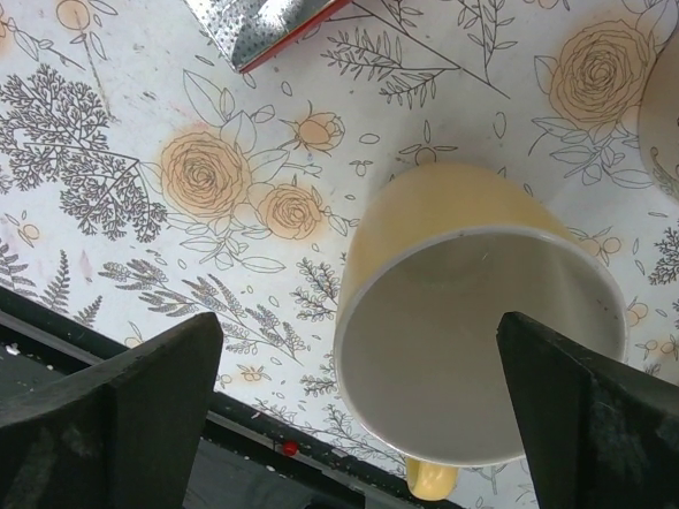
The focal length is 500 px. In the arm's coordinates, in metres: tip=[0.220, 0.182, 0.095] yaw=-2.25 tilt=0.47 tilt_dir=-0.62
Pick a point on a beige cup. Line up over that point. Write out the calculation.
Beige cup: pixel (463, 255)
Going straight down, the gripper lands at: (358, 322)
Offset right in the picture ≈ 0.045 m
Offset up in the picture ≈ -0.013 m (measured parallel to the ground, though from here the point appears above the landing spot)
Picture right, in the arm's axes = (cos(yaw), sin(yaw)) = (cos(-2.25), sin(-2.25)) = (-0.628, -0.778)
Picture up, in the arm's axes = (-sin(yaw), cos(yaw)) = (0.778, -0.628)
Move = offset right · picture right + offset up · picture up = 0.045 · (-0.628, -0.778) + (-0.013) · (0.778, -0.628) = (-0.038, -0.027) m
New position = tip + move = (0.220, 0.182) + (-0.038, -0.027) = (0.182, 0.155) m
Distance to move = √((-0.038)² + (-0.027)²) = 0.047 m
Lined up to begin with (within 0.02 m)? 0.047 ≥ 0.02, so no
